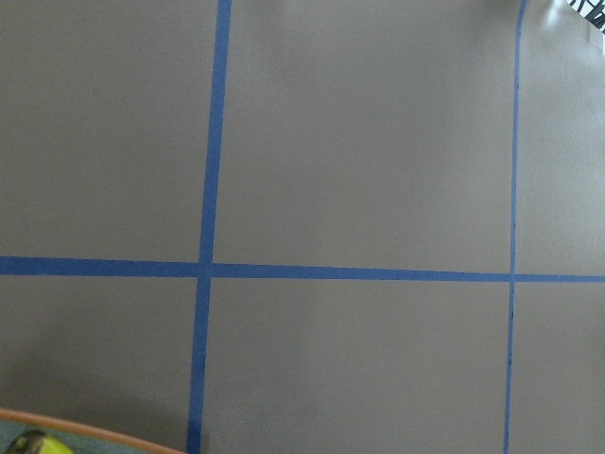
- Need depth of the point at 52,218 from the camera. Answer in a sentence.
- The z-distance from the camera to the point at 52,218 is 251mm.
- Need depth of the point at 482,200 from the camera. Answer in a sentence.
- The z-distance from the camera to the point at 482,200 is 503mm.
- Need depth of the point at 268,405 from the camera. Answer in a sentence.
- The z-distance from the camera to the point at 268,405 is 334mm.
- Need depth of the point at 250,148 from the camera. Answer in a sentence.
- The z-distance from the camera to the point at 250,148 is 326mm.
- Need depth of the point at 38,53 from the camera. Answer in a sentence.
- The z-distance from the camera to the point at 38,53 is 246mm.
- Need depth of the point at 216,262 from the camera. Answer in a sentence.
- The z-distance from the camera to the point at 216,262 is 310mm.
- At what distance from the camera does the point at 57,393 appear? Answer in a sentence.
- The depth at the point at 57,393 is 251mm.
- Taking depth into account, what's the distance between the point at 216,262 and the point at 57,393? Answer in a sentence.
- In the real scene, the point at 216,262 and the point at 57,393 are separated by 122mm, point to point.
